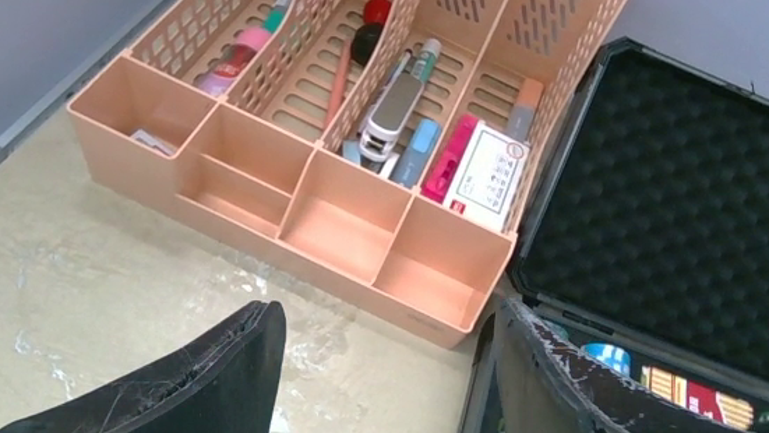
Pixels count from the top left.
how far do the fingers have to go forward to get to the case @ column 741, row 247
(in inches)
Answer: 8.9
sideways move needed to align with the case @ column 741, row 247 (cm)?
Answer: right 27.1
